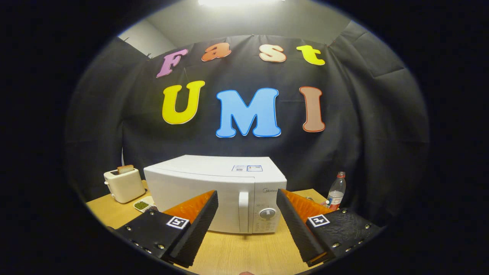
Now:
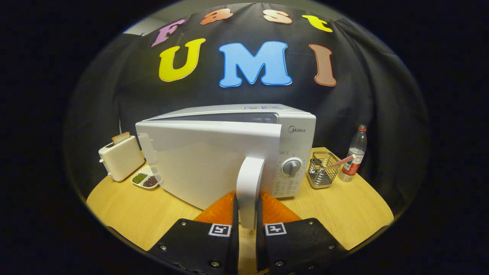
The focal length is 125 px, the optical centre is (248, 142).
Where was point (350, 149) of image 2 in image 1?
[330, 193]
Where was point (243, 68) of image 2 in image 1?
[237, 119]
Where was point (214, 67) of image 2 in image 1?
[212, 115]
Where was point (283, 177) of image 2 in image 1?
[261, 220]
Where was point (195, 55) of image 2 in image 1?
[195, 100]
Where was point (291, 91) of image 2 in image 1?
[280, 141]
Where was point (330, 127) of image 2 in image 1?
[316, 171]
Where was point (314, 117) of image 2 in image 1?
[284, 180]
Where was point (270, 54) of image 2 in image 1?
[262, 103]
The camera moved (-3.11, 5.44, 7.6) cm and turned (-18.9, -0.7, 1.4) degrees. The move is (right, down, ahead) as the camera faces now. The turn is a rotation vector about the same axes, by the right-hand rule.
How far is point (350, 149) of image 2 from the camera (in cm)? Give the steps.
Same point in image 1: (330, 193)
Lens distortion: too large to triangulate
Depth by eye ≈ 27.8 cm
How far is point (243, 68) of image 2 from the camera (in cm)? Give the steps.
Same point in image 1: (237, 119)
Lens distortion: too large to triangulate
Depth by eye ≈ 49.3 cm
